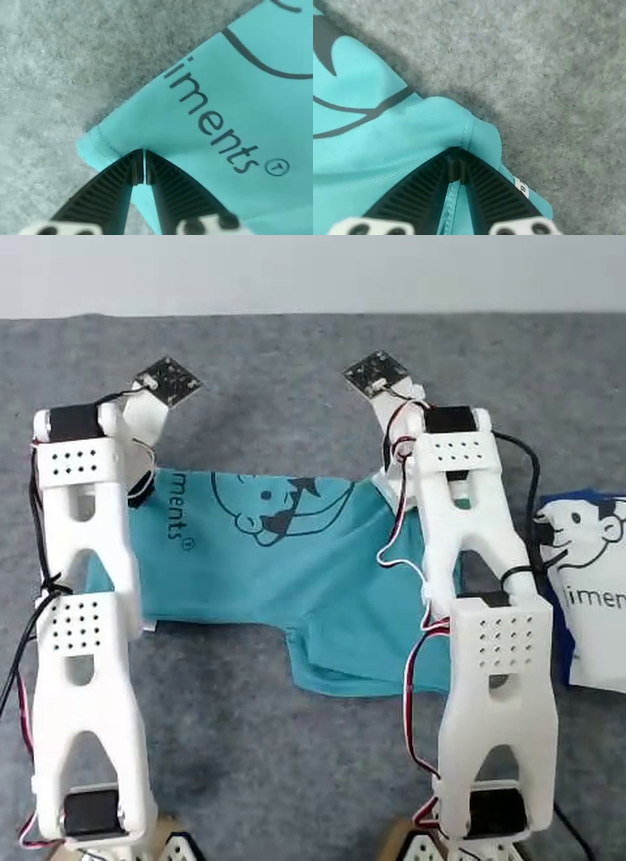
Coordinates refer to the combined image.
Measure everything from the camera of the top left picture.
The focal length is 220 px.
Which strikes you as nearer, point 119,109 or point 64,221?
point 64,221

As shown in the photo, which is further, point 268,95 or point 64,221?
point 268,95

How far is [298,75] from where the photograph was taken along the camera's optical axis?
113 mm

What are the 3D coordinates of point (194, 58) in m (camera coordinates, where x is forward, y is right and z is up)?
(0.119, 0.021, 0.032)

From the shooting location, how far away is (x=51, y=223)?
7.4 centimetres

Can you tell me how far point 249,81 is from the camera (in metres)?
0.117

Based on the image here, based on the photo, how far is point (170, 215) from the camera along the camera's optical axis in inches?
3.31

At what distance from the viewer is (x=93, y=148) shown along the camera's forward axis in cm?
14.0

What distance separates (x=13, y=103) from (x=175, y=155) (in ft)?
0.357

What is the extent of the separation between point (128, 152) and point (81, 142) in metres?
0.033

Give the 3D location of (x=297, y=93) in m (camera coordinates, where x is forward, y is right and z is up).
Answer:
(0.115, 0.073, 0.013)

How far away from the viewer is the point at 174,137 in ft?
0.412

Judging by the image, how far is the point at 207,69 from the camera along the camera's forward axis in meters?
0.119

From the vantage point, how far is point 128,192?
0.108m

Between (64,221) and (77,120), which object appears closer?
(64,221)

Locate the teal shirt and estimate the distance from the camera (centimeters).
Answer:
(230, 98), 12.1 centimeters

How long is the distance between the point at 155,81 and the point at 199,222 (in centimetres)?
7.6

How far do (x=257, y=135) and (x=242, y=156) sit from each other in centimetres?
1.4
